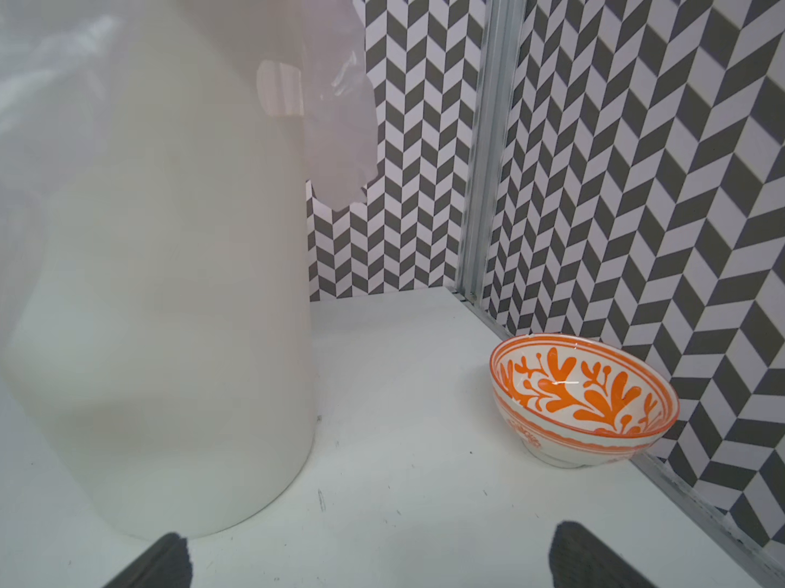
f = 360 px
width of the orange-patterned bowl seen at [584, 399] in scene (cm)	12.0
